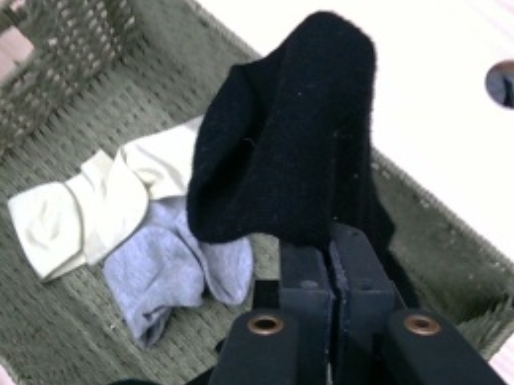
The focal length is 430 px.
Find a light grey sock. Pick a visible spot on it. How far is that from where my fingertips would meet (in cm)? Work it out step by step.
Where the fingertips would meet: at (313, 263), depth ≈ 11.2 cm
Light grey sock: at (163, 265), depth ≈ 33.1 cm
Forward = object depth − fingertip depth = 33.1 − 11.2 = 21.9 cm
Right of the fingertips ≈ -9.8 cm
Down from the fingertips ≈ 1.7 cm
Distance = √(forward² + right² + down²) = √(21.9² + (-9.8)² + 1.7²) = 24.1 cm
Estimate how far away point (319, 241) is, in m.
0.100
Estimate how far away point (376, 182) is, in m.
0.274
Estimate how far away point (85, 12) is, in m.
0.333
